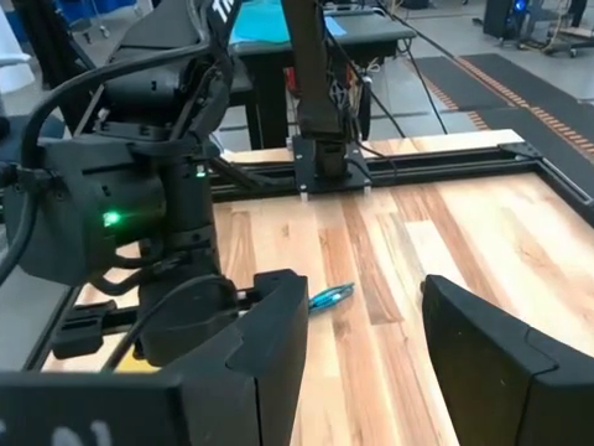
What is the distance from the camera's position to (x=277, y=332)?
0.074 meters

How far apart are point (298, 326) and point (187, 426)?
5.4cm

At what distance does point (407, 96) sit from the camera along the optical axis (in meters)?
3.311

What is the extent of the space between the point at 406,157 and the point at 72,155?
2.067ft

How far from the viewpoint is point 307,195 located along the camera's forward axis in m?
0.700

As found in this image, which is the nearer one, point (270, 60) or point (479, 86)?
point (270, 60)

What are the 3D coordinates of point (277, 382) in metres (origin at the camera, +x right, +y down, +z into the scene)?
(-0.003, 0.030, 0.075)

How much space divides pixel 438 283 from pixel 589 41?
5117 millimetres

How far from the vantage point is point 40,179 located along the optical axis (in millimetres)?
219

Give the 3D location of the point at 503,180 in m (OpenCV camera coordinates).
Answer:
(0.365, -0.076, 0.682)

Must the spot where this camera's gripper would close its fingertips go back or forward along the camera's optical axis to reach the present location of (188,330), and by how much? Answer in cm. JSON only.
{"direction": "forward", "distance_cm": 15.6}

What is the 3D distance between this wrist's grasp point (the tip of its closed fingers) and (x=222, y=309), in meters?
0.184

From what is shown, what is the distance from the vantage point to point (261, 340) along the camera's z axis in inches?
2.76

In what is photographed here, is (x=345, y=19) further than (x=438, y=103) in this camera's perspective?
No

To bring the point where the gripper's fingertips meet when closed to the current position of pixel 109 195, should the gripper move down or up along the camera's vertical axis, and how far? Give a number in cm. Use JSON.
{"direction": "up", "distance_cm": 3.4}

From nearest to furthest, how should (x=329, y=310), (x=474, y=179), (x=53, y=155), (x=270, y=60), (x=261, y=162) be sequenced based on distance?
(x=53, y=155), (x=329, y=310), (x=474, y=179), (x=261, y=162), (x=270, y=60)

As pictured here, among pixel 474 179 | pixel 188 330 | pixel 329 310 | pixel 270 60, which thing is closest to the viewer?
pixel 188 330

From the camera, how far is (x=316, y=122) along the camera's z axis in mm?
594

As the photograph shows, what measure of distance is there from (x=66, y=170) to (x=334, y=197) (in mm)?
506

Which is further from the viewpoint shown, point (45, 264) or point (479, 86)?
point (479, 86)

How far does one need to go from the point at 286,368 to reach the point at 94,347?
0.266 meters

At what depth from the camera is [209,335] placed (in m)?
0.267

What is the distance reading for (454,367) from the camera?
8.4cm

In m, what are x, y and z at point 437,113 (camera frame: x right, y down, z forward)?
(1.021, -0.794, 2.834)

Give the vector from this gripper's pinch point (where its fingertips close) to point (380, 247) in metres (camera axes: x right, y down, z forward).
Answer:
(0.102, 0.016, 0.464)

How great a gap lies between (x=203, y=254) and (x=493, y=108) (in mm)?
3270

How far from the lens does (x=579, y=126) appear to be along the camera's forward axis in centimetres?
263.9
